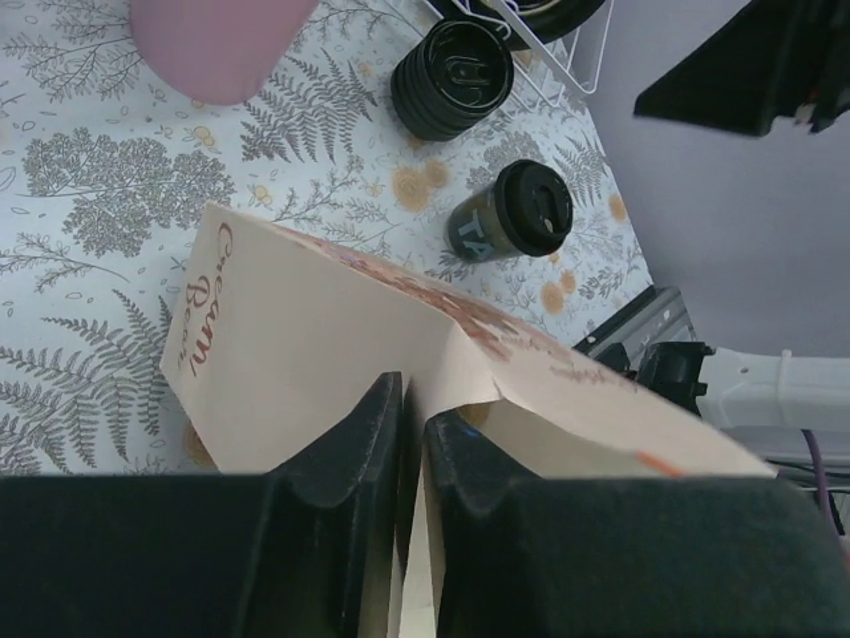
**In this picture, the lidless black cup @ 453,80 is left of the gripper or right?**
Right

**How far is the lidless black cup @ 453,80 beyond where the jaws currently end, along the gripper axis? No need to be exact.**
Approximately 39cm

